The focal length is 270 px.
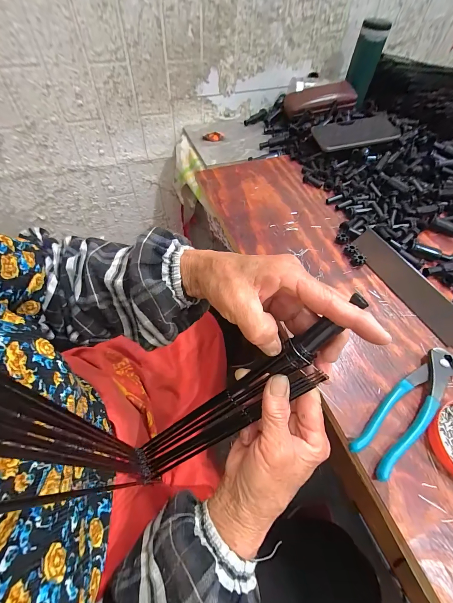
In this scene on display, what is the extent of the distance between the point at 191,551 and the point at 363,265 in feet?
1.264

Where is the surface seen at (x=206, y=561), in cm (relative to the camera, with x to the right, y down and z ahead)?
(-1.4, 18.9, 19.4)

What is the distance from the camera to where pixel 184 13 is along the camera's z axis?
53.6cm

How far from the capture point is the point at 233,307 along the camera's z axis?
198mm

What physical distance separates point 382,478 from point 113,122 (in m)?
0.807

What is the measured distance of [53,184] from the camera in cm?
68.5

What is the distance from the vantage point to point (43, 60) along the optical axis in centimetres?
50.5

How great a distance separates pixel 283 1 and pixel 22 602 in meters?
0.933

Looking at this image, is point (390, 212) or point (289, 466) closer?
point (289, 466)

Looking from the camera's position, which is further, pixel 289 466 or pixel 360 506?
pixel 360 506

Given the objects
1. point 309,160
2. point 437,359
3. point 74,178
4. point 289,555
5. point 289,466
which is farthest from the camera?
point 74,178

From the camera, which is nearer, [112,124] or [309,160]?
[309,160]

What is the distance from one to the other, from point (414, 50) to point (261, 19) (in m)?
0.485

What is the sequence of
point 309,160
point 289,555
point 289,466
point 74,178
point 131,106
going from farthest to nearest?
1. point 74,178
2. point 131,106
3. point 309,160
4. point 289,555
5. point 289,466

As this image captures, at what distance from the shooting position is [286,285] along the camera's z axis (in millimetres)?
196

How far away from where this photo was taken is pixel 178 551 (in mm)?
201

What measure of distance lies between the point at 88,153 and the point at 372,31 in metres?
0.691

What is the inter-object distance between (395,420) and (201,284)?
0.243 m

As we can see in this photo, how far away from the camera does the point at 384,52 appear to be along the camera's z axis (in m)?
0.696

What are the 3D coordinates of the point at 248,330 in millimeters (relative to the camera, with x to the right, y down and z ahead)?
(17, 22, 200)

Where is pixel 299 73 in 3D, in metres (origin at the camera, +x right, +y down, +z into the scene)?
(0.188, -0.586, 0.688)

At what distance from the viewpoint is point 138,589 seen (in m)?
0.200

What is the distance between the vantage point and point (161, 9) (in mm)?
512
